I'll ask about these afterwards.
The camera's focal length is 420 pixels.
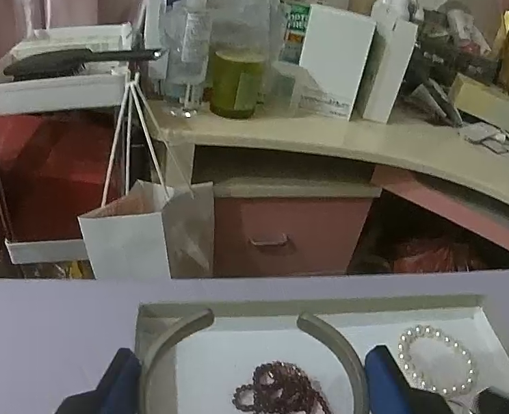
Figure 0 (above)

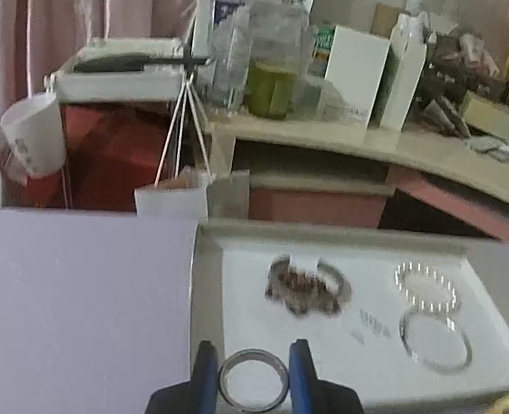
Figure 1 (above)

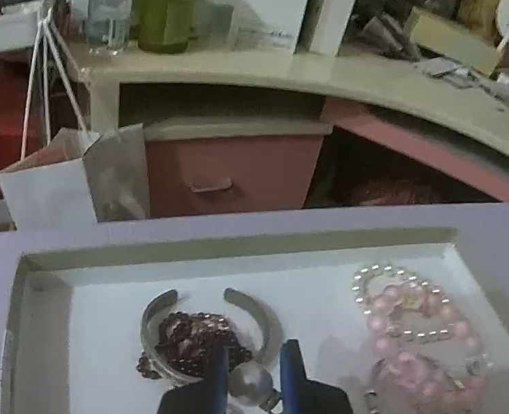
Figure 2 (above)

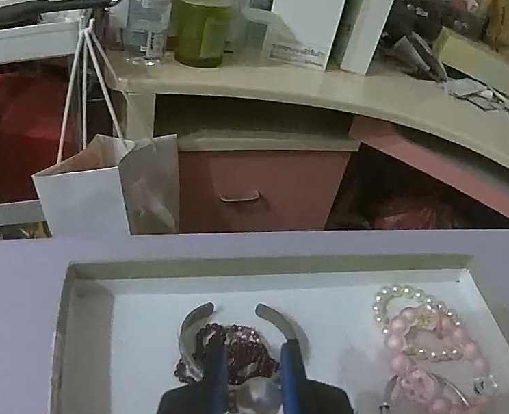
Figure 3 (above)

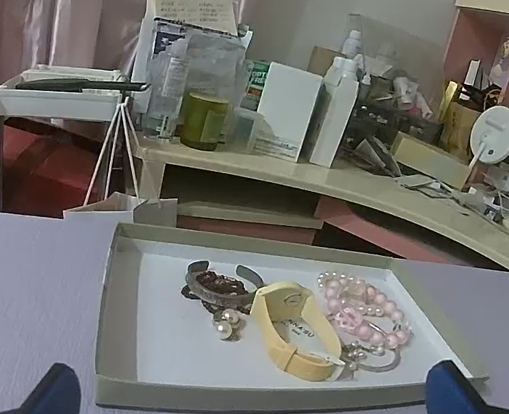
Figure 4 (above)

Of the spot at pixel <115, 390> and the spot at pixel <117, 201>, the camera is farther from the spot at pixel <117, 201>.
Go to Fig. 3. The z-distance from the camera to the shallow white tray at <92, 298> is 237 millimeters.
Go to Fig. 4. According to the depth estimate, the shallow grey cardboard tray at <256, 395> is 229 millimeters from the camera.
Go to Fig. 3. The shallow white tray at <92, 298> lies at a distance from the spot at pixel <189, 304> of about 60 millimeters.
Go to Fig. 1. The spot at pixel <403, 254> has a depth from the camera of 418 millimeters.
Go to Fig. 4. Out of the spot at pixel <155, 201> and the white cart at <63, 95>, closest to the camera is the white cart at <63, 95>.
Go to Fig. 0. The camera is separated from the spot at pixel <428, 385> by 270 millimeters.
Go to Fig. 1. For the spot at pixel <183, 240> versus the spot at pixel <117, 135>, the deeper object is the spot at pixel <117, 135>.
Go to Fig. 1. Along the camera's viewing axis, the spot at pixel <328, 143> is 728 millimeters out.
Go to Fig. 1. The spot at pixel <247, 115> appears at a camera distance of 745 millimeters.
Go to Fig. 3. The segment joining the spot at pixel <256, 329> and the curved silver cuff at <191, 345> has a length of 44 millimeters.
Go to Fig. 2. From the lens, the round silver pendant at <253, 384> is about 113 millimeters away.
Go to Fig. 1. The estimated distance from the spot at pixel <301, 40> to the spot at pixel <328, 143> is 208 millimeters.
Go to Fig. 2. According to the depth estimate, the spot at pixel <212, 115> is 619 millimeters from the camera.
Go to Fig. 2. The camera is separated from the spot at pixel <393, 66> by 727 millimeters.
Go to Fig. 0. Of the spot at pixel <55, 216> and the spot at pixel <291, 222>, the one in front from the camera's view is the spot at pixel <55, 216>.
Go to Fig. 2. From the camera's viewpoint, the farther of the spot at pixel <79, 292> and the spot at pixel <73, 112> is the spot at pixel <73, 112>.
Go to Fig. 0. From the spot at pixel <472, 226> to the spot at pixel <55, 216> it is 679 millimeters.
